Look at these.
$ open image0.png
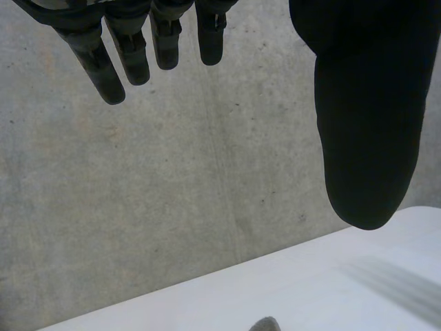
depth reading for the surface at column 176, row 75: 26.7 inches
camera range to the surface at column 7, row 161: 23.1 inches
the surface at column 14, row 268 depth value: 23.6 inches
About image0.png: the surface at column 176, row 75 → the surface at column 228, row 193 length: 13.1 inches
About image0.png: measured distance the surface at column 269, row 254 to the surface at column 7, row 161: 26.8 inches
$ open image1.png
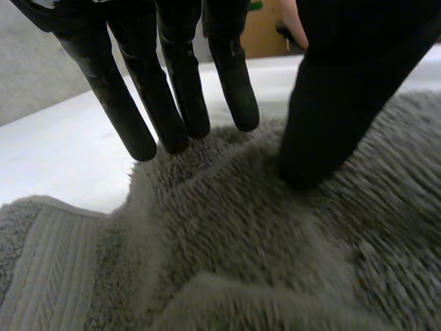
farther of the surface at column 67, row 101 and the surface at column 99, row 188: the surface at column 67, row 101
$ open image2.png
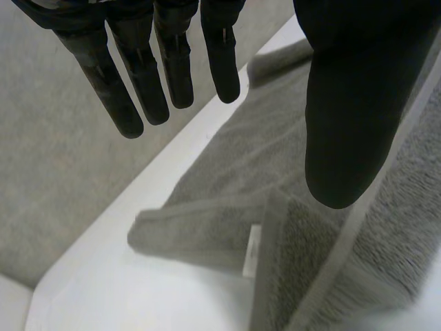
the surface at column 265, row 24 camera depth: 32.1 inches
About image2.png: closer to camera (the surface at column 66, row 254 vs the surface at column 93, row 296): the surface at column 93, row 296
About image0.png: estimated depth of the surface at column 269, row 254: 30.1 inches
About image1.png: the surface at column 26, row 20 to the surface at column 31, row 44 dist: 1.8 inches
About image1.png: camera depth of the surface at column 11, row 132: 19.4 inches
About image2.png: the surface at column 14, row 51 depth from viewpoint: 21.3 inches
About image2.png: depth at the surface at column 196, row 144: 23.5 inches
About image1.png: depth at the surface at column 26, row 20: 22.6 inches
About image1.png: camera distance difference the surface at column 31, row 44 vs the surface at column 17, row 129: 3.2 inches
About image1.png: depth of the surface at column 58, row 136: 16.4 inches
